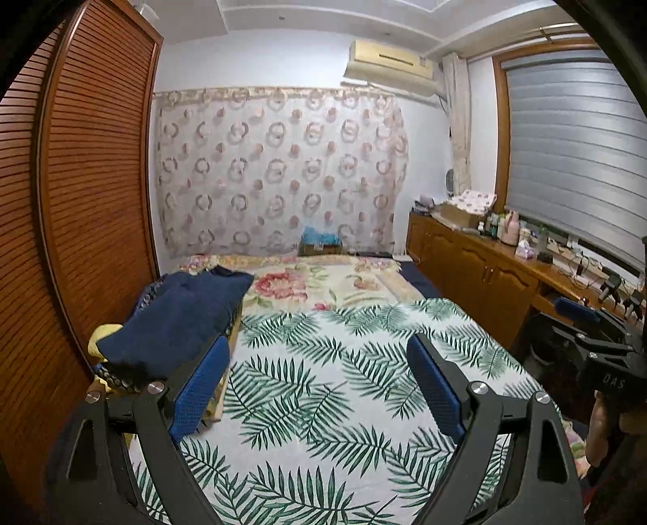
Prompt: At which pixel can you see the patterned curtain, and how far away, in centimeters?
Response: (278, 170), 187 centimeters

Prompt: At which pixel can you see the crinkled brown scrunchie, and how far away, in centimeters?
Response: not visible

